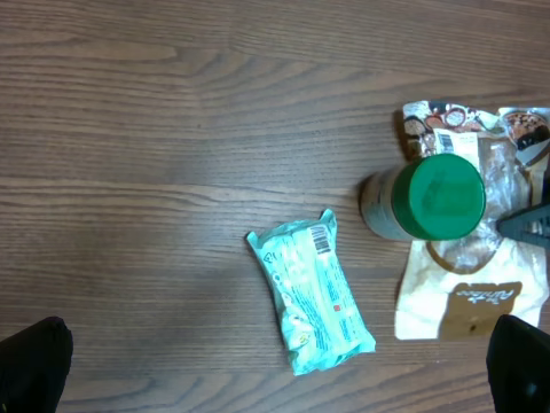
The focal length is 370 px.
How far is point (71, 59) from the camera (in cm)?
31.2
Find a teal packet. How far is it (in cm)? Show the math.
Location: (325, 333)
Edges: (289, 224), (335, 365)
Span in pixels = √((335 - 289)² + (365 - 224)²) = 148 px
Physical span ≈ 12.3 cm
Distance = focal length · physical span / span in pixels = 370 · 12.3 / 148 = 30.8 cm
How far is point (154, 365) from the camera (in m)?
0.309
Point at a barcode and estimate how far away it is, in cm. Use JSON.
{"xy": [317, 230], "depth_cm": 32.0}
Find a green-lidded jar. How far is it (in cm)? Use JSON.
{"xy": [422, 199], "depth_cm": 26.6}
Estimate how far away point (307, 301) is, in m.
0.310
